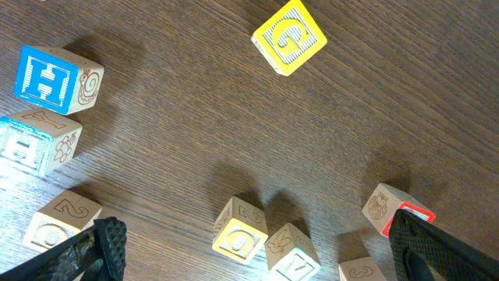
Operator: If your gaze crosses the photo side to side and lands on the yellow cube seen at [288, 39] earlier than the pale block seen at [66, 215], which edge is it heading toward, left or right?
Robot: Left
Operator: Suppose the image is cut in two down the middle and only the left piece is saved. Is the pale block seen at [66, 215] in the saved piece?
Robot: Yes
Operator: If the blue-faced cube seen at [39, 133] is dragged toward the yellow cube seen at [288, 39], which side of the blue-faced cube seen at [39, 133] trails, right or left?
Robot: Left
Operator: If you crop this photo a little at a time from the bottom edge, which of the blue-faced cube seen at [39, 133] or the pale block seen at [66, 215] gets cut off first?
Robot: The pale block
